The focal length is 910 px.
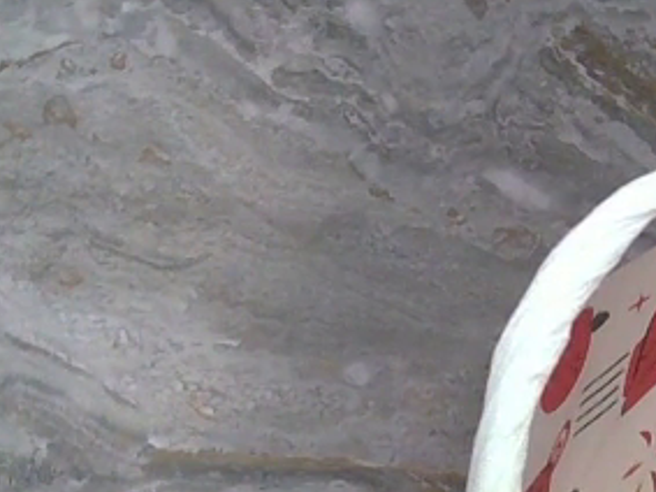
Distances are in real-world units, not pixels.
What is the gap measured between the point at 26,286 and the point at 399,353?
5.96 inches

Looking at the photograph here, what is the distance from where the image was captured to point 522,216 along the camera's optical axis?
16.12 inches

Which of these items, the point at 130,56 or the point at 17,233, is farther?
the point at 130,56

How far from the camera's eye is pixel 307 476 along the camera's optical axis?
36.4cm

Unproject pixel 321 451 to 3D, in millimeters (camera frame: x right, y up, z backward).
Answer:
(-2, -83, -368)

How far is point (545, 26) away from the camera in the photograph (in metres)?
0.445

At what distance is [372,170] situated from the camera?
0.412 m

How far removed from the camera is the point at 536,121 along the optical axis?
427 millimetres

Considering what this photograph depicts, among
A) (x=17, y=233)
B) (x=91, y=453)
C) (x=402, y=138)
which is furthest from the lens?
(x=402, y=138)

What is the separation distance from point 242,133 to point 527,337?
1.162 ft

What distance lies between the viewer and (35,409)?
0.367 meters

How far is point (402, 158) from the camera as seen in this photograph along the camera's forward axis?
0.415 metres

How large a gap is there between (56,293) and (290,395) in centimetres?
10.1

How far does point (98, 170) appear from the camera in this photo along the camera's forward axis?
40.3 centimetres

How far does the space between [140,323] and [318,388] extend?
0.249 ft

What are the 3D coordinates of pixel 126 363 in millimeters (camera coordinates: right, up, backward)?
(-79, -47, -376)

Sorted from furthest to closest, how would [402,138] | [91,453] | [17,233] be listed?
1. [402,138]
2. [17,233]
3. [91,453]

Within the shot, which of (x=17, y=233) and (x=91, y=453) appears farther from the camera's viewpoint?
(x=17, y=233)

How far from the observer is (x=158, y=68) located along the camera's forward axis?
42.2 cm

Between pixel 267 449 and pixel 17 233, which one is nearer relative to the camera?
pixel 267 449

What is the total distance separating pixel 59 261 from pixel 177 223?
0.049m

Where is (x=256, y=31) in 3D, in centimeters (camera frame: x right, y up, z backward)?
(-3.1, 9.6, -43.2)

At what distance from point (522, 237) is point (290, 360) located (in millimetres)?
118
